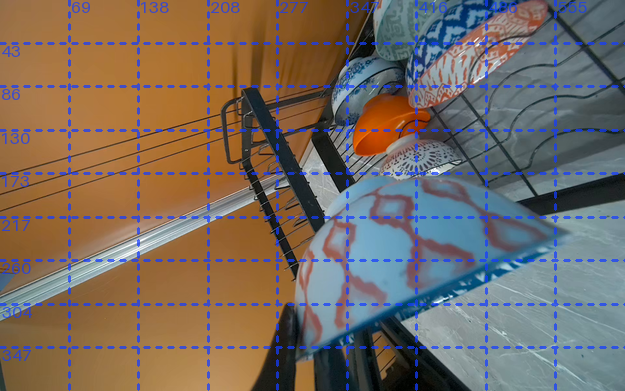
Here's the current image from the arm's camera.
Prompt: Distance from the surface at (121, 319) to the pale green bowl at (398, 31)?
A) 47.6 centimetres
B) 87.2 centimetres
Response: B) 87.2 centimetres

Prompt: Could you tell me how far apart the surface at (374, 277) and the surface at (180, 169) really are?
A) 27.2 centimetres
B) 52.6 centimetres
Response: B) 52.6 centimetres

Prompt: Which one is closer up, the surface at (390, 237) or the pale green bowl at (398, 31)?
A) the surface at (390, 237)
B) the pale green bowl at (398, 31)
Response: A) the surface at (390, 237)

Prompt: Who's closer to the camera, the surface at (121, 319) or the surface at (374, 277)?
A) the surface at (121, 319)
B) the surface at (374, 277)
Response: B) the surface at (374, 277)

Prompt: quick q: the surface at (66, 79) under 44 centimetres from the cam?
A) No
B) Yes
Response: B) Yes

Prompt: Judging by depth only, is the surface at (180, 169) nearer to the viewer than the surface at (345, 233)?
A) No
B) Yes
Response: A) No

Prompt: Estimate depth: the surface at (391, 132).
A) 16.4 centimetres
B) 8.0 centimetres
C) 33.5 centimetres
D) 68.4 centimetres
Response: C) 33.5 centimetres

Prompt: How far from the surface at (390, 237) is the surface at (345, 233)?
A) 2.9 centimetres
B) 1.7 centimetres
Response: B) 1.7 centimetres

